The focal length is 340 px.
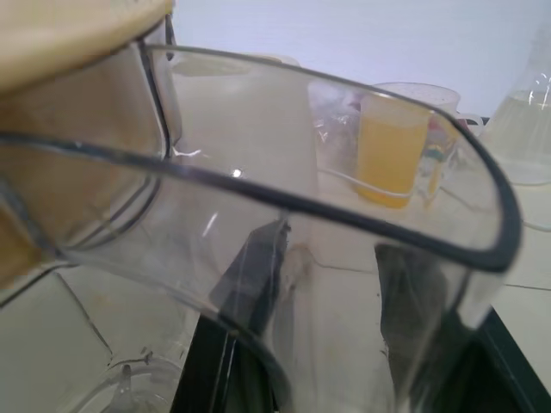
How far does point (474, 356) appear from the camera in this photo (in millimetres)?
66

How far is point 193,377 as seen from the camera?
0.058 m

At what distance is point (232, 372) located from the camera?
0.061m

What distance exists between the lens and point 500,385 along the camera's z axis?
6.0cm

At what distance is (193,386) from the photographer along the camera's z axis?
0.186 ft

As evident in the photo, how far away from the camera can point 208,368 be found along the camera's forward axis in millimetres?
60
